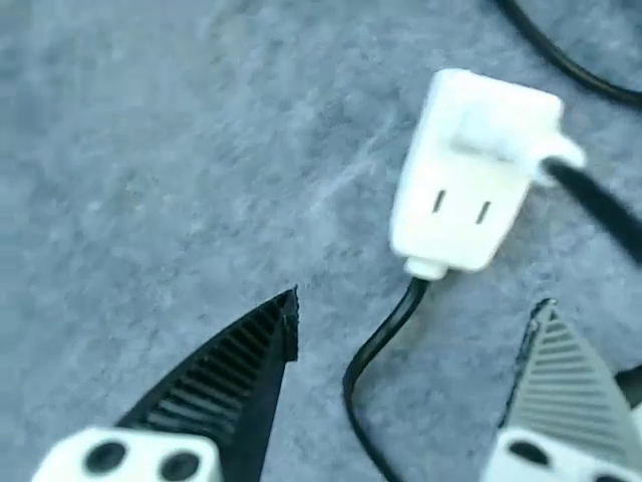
Q: Would you say point [436, 393] is behind the socket at [456, 192], depth-wise, from the camera's view?
A: yes
Q: Is point [416, 291] less than 30 centimetres out from the lens?
A: yes
Q: Distance of point [300, 154] relative to the socket at [456, 192]? Report lengths in centimetres. Round it. Use a full sentence.
A: The straight-line distance between the socket at [456, 192] and point [300, 154] is 5 centimetres.
Q: Okay, point [300, 154] versus point [516, 184]: which one's closer to the camera? Use a full sentence.
A: In this photo, of point [300, 154] and point [516, 184], the one closer to the camera is point [516, 184].
Q: Is point [361, 185] more distant from the camera than 9 centimetres?
A: yes
Q: How far into the scene is point [301, 438], counting from the camera? Report lengths in centimetres. Round it. Use a full sentence.
A: Point [301, 438] is at a depth of 18 centimetres.
Q: Give the depth of point [121, 324] relative to the camera. Report lengths in centimetres. Round it. Use a full sentence.
A: Point [121, 324] appears at a camera distance of 17 centimetres.
